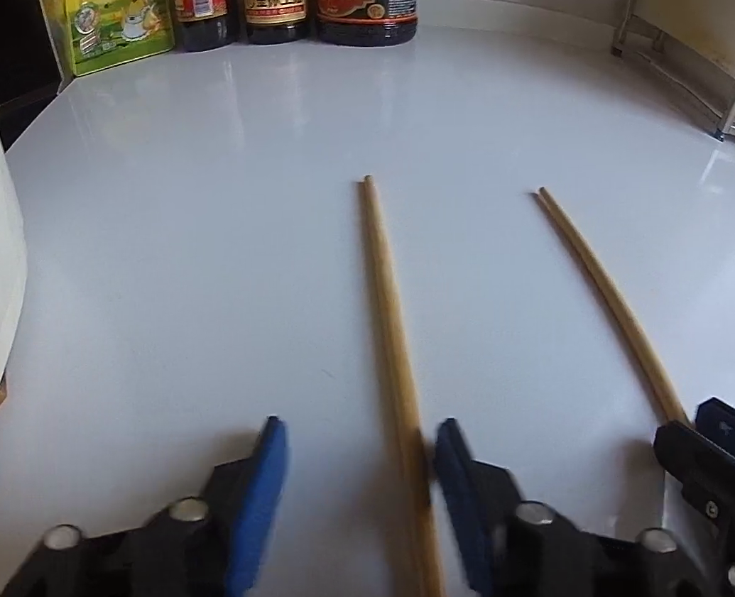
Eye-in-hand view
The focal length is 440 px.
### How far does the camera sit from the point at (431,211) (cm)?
Roughly 19.7 cm from the viewpoint.

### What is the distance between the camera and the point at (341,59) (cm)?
Depth: 33.0 cm.

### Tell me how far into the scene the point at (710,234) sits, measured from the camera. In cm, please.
The point at (710,234) sits about 20.3 cm away.

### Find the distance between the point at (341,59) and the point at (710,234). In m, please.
About 0.309 m apart.

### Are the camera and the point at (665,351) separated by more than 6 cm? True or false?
True.

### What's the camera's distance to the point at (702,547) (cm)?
Roughly 9.7 cm.

